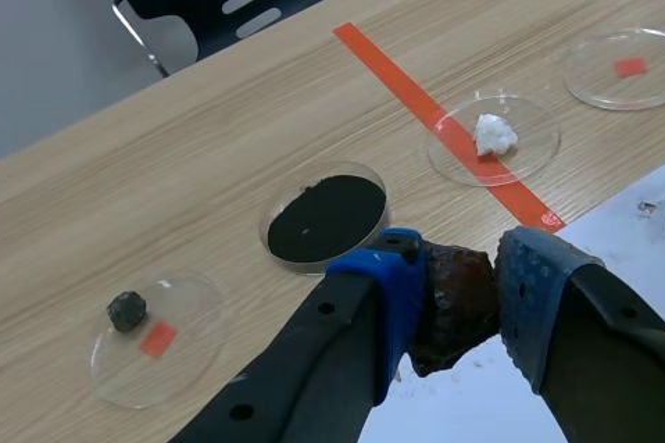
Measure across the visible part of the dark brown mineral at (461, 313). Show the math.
Actual size: about 2.0 cm
Opposite edges: (425, 309), (498, 319)
Apparent size = sqrt((498 - 425)^2 + (319 - 309)^2) = 74 px
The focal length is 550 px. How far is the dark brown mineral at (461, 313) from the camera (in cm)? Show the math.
Distance = focal length * actual size / apparent size = 550 * 2.0 / 74 = 14.9 cm
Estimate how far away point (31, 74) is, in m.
1.088
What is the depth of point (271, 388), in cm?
8.3
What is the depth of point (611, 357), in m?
0.099
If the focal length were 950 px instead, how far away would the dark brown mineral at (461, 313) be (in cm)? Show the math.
Distance = focal length * actual size / apparent size = 950 * 2.0 / 74 = 25.7 cm
